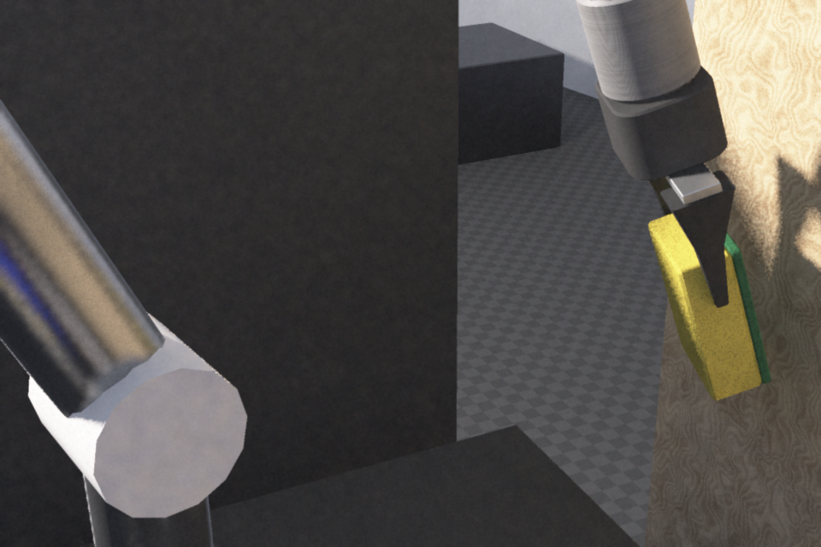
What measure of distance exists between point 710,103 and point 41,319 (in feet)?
1.218

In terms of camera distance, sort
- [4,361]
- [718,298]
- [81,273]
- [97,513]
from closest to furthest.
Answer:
[81,273]
[97,513]
[718,298]
[4,361]

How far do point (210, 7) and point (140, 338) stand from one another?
331mm

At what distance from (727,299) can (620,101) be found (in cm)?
13.7

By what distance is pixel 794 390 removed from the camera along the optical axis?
29.52 inches

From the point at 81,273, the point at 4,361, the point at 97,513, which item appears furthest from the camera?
the point at 4,361

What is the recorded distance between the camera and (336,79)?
78.9 cm

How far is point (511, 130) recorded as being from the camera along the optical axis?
3.416 m

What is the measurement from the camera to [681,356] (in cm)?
85.8

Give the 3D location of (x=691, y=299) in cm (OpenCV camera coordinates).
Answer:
(16.6, 1.5, 68.1)

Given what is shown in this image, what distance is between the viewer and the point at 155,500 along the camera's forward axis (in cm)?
47.7

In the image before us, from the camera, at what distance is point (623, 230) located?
293.6cm

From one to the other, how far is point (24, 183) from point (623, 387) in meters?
1.929

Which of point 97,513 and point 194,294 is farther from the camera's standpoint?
point 194,294

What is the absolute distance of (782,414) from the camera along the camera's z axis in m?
0.765

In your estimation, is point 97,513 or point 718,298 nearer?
point 97,513

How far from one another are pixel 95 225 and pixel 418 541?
293mm

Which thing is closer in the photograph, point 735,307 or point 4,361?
point 735,307

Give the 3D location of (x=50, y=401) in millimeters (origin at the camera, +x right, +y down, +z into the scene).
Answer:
(-149, 53, 478)

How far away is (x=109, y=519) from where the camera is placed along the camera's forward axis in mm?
497

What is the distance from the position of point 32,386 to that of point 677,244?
0.384m

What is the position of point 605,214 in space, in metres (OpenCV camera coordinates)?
(0.511, -0.154, 3.029)

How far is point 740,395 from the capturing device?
2.634 ft
